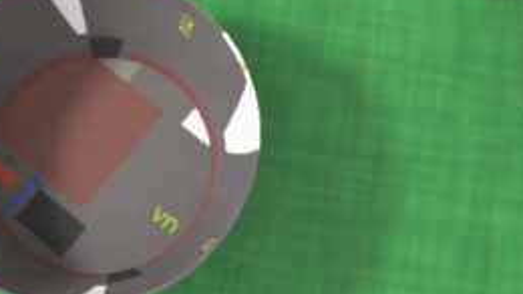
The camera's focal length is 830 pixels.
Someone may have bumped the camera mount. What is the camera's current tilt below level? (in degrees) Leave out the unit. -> 76
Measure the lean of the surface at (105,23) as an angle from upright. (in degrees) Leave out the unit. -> 21
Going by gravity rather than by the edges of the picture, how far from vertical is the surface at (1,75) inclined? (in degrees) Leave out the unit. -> 22
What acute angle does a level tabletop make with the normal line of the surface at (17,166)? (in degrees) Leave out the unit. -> 90
